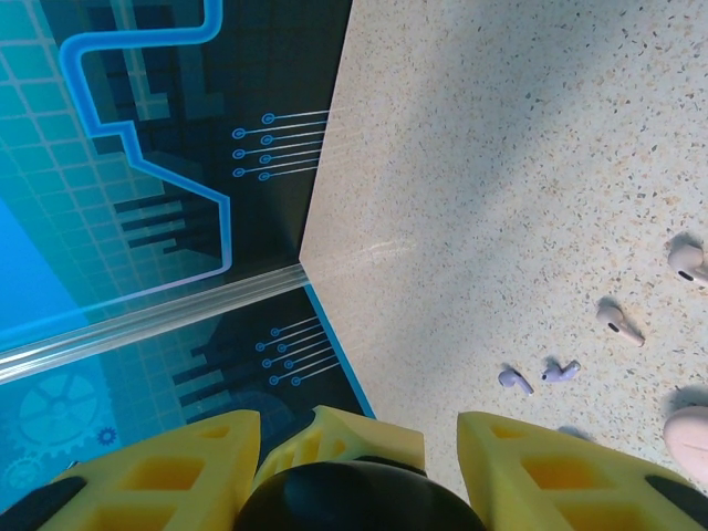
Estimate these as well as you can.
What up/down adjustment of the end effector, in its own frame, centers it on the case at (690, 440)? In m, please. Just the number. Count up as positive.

-0.131

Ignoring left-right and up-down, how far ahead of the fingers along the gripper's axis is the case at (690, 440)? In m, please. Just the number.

0.116

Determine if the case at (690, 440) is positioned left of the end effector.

No.

